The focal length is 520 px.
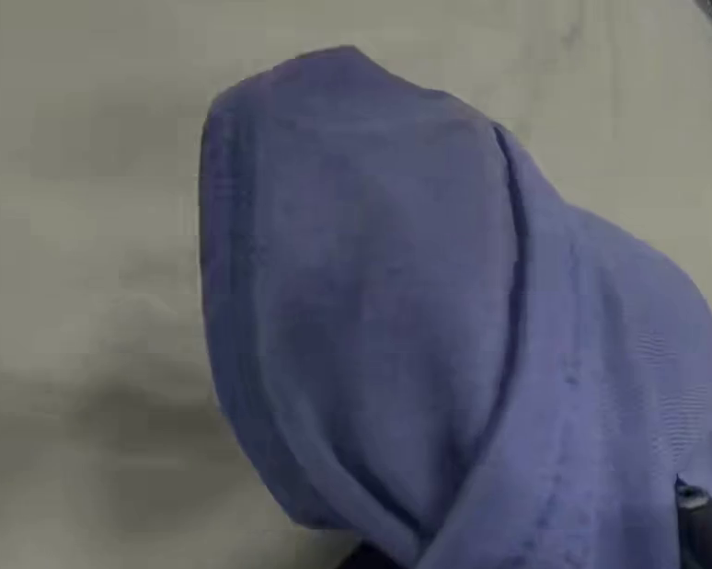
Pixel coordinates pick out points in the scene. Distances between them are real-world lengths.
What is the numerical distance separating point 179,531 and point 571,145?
298 millimetres

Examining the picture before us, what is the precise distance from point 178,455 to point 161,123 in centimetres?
10.1

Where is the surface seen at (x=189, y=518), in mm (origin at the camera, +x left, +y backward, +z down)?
(48, -132, 61)

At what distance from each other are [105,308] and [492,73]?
24.5 centimetres

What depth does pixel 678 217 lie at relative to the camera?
1.206 ft

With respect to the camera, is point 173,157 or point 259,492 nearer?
point 259,492

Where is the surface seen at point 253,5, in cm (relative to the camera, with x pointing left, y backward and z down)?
(5.1, -20.4, -11.3)

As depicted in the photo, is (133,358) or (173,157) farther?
(173,157)

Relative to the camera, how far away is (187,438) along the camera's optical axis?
14.0 cm

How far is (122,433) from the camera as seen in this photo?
131 mm

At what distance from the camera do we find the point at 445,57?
0.869ft

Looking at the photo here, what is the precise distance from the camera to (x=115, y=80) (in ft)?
0.530

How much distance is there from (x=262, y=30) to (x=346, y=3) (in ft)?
0.186

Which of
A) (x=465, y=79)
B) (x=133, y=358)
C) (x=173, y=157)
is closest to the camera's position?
(x=133, y=358)

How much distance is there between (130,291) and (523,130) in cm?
22.7

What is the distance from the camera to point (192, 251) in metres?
0.160

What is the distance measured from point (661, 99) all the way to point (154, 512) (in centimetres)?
55.4

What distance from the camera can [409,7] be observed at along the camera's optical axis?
26.2 cm

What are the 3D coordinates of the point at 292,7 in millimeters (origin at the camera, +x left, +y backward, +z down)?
(36, -216, -119)

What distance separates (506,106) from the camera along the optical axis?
28.0 cm

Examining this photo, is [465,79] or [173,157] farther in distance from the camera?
[465,79]

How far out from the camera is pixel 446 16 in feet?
0.916

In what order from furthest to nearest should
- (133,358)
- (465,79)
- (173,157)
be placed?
(465,79) > (173,157) > (133,358)
